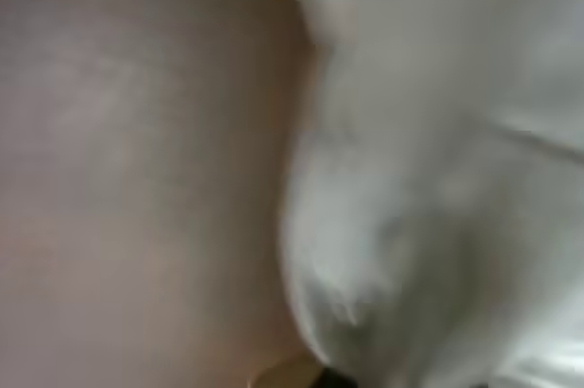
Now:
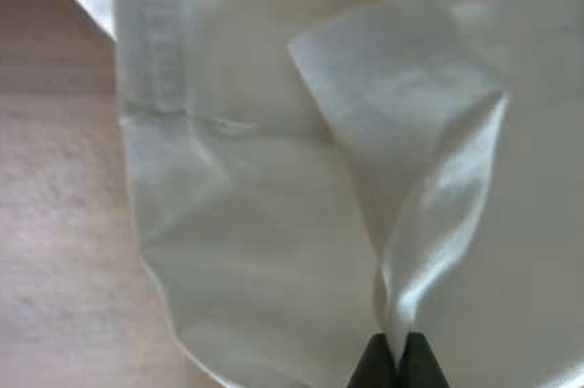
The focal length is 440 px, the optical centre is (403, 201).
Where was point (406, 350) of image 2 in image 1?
on the gripper
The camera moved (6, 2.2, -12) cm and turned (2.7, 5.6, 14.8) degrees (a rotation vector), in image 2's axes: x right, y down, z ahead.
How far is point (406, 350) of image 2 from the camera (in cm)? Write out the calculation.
In image 1: it moves with the camera, so can't triangulate
Depth by eye ≈ 8.3 cm
